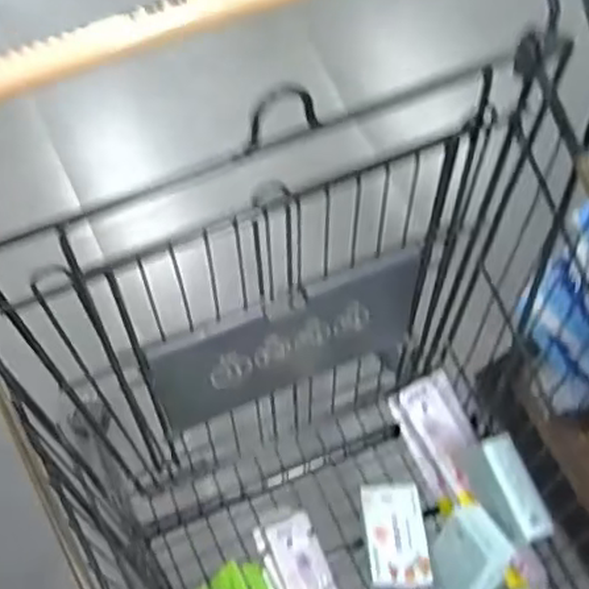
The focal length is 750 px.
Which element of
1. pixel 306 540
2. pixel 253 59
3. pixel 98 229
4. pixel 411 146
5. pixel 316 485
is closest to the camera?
pixel 98 229

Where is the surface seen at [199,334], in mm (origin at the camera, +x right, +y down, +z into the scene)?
(-81, 33, 618)

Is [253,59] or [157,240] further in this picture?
[253,59]

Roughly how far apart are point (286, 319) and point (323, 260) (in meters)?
0.07

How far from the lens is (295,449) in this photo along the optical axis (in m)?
0.88

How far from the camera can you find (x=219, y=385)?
0.68 metres

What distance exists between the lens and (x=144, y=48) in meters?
0.49

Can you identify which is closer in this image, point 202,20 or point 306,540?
point 202,20

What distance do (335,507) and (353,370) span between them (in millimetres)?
159

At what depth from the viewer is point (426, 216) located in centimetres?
63.0

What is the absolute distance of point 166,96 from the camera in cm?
173.1

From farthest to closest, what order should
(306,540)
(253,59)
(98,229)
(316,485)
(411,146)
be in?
(253,59), (316,485), (306,540), (411,146), (98,229)

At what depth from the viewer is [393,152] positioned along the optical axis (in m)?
0.55

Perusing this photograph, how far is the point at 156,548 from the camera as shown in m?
0.83

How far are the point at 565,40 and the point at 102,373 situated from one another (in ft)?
1.44

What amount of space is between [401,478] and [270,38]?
116.5cm

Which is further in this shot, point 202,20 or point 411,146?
point 411,146

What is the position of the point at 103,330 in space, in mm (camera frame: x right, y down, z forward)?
(-148, 27, 561)

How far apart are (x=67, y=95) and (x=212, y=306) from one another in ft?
4.14

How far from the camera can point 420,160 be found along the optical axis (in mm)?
575

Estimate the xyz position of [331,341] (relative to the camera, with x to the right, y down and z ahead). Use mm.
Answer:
(31, 44, 716)

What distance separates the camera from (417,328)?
0.78 metres

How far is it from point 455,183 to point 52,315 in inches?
13.21
